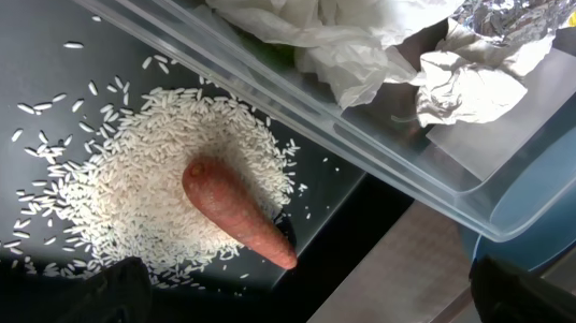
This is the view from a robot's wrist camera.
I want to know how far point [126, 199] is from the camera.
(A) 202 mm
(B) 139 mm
(A) 202 mm

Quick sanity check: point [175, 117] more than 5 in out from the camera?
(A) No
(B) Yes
(B) Yes

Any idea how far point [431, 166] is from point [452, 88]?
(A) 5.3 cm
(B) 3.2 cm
(A) 5.3 cm

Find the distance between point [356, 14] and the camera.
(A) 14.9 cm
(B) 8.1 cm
(A) 14.9 cm

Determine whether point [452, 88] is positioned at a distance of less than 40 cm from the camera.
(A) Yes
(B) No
(A) Yes

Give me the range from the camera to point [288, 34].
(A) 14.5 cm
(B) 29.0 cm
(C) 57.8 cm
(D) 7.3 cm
(A) 14.5 cm

